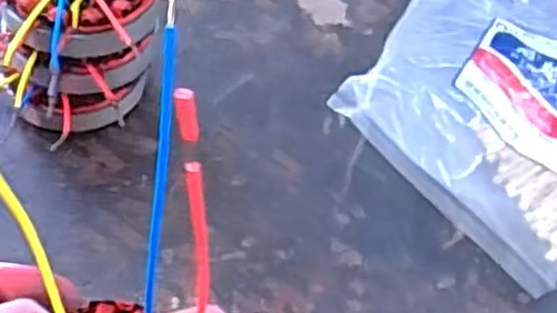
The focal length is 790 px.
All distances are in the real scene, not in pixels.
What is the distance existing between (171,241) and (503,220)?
0.18 meters

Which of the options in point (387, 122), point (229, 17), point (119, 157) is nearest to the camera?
point (387, 122)

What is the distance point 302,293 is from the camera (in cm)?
43.0

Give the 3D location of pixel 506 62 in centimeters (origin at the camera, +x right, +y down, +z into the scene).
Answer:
(14.1, -5.8, 49.4)

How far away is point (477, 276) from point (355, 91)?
0.409 feet

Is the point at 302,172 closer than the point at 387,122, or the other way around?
the point at 387,122

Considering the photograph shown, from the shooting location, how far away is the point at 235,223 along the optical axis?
449 millimetres

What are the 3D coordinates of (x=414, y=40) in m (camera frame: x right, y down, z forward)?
(0.082, -0.070, 0.475)

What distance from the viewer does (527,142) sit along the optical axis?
47.6 centimetres

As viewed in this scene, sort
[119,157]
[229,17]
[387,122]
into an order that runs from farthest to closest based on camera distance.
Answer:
[229,17], [119,157], [387,122]

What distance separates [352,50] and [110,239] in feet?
0.70

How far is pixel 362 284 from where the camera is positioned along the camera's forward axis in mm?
437

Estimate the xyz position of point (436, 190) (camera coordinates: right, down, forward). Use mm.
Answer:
(84, 18, 424)

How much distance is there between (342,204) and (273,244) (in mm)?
50

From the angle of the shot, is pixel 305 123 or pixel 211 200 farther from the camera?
pixel 305 123

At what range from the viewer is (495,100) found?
47.7 cm

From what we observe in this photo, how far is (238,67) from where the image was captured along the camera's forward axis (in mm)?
517

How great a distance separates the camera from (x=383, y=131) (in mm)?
420

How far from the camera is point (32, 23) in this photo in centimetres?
40.1

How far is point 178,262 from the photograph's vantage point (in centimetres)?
43.4

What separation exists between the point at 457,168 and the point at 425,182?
0.02 metres

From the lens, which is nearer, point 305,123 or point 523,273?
point 523,273

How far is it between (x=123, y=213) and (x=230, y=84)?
114 mm
